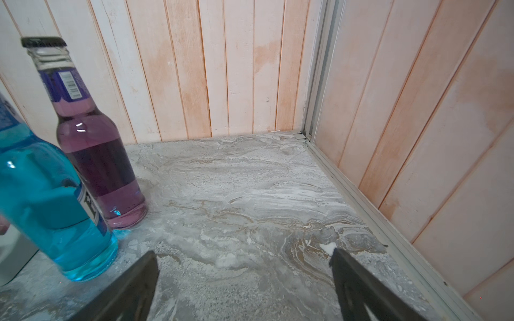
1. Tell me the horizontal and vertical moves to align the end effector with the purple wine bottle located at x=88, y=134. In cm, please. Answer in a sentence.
In its own frame, the gripper should go toward the purple wine bottle located at x=88, y=134 by 16.5 cm to the left and 2.5 cm up.
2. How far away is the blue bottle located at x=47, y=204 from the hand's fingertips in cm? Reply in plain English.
Distance from the fingertips to the blue bottle located at x=47, y=204: 17.8 cm.
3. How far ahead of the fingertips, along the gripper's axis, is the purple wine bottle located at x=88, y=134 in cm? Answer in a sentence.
Along where the gripper points, the separation between its tips and the purple wine bottle located at x=88, y=134 is 11.2 cm.
